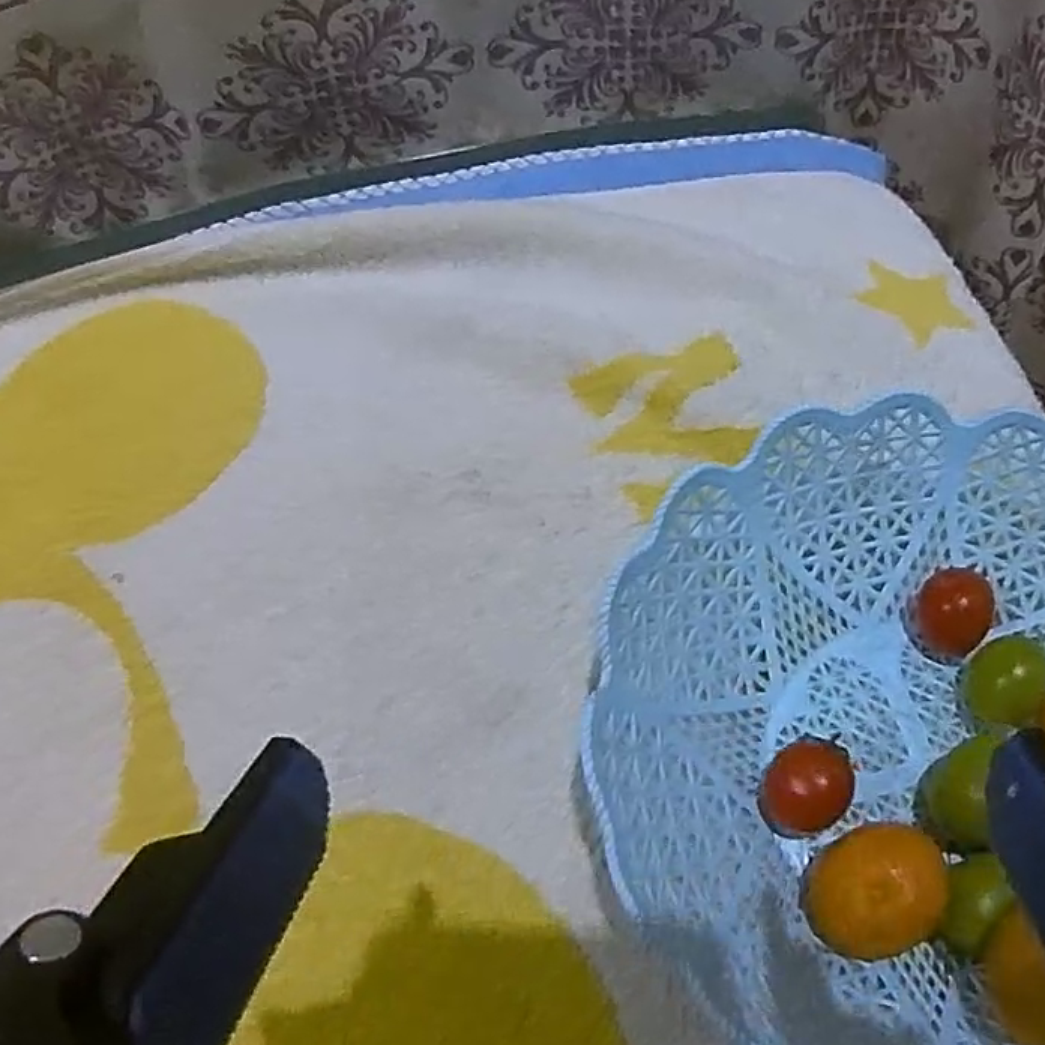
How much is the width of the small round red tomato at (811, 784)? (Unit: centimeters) Approx. 2.6 cm.
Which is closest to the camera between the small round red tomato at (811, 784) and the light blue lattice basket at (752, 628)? The small round red tomato.
